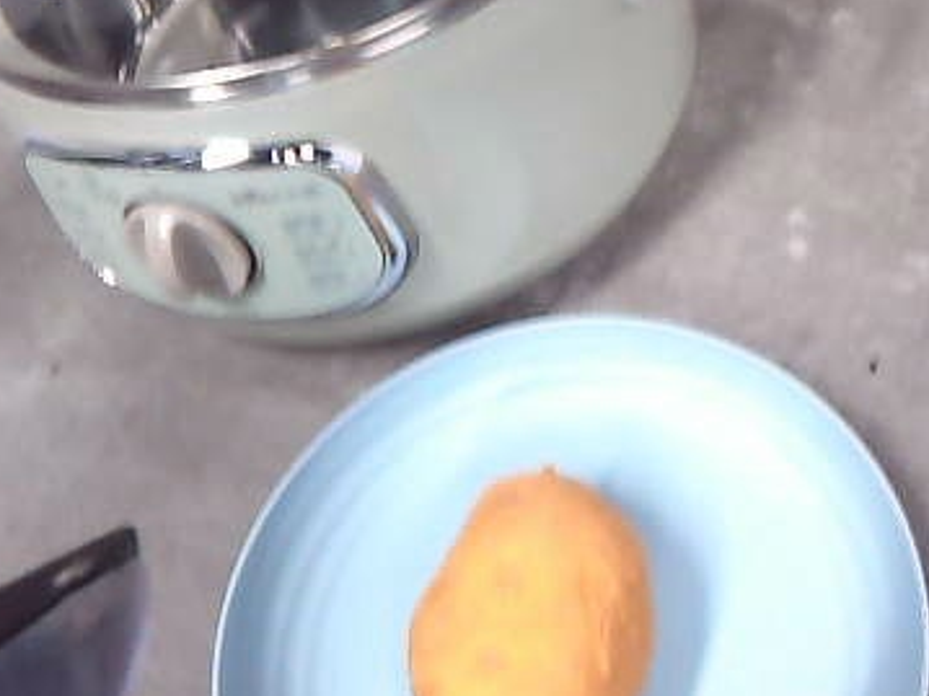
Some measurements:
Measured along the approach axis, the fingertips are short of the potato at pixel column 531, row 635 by 13.1 cm.
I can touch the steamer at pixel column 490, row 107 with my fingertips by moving 2.0 cm to the left, 1.1 cm up and 22.9 cm forward.
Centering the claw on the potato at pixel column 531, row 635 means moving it 0.6 cm to the left and 10.4 cm down.
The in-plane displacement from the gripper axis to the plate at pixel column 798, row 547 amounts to 7.1 cm to the right and 11.1 cm down.
